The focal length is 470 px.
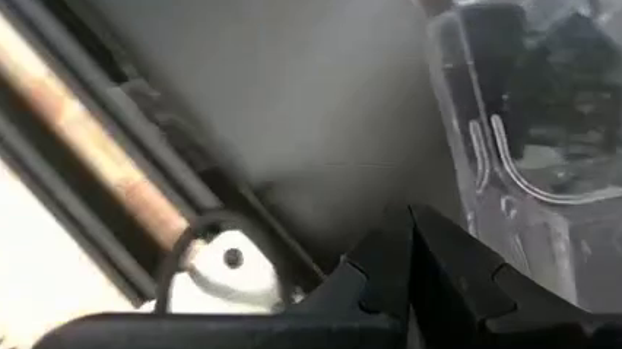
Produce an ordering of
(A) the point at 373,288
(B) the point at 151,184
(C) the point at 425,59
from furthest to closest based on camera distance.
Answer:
(B) the point at 151,184 → (C) the point at 425,59 → (A) the point at 373,288

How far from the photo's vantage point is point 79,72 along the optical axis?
8.38 inches

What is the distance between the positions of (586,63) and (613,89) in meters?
0.014

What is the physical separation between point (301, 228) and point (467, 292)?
14.8 centimetres

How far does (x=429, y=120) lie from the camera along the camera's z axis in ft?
0.602

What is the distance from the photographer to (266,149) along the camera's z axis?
0.670ft

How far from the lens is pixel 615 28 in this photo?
156mm

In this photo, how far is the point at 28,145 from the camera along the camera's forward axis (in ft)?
0.737

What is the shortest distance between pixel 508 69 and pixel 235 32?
0.365 feet

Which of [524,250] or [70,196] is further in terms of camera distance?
[70,196]

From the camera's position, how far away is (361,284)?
6.8 centimetres

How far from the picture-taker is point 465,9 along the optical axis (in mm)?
170

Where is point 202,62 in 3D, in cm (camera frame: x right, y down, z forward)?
(-4.6, -4.8, 20.6)

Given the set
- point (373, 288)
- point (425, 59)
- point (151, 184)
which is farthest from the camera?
point (151, 184)

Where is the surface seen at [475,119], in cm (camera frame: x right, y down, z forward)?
(6.5, -2.2, 17.9)

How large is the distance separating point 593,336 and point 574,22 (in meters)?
0.162

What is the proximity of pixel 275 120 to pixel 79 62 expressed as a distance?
9.0 cm

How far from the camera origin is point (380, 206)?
0.649ft

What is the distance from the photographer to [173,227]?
0.699 feet

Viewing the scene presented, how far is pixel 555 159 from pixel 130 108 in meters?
0.178

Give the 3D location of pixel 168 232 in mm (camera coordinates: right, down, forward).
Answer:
(-61, 25, 214)

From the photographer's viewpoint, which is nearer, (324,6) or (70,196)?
(324,6)
